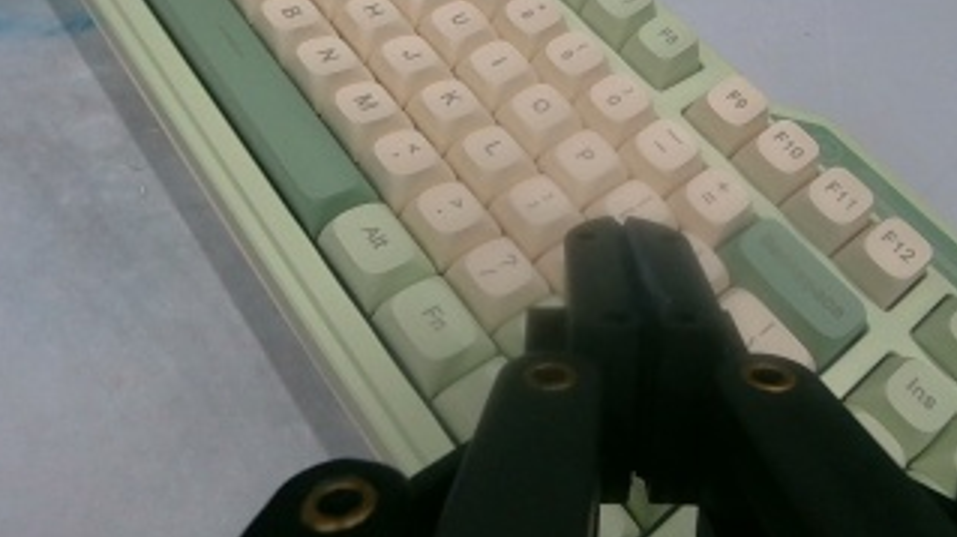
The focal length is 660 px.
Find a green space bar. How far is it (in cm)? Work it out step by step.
Position in the image: (316, 178)
Edge pixels: (209, 88), (264, 46)
Span in the image = sqrt((264 - 209)^2 + (88 - 46)^2) = 69 px
True span ≈ 1.7 cm
Depth = focal length * true span / span in the image = 660 * 1.7 / 69 = 16.3 cm
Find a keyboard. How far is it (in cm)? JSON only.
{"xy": [433, 91], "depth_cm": 16.8}
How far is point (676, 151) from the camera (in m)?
0.169
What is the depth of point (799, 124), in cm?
18.9
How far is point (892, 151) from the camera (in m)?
0.242
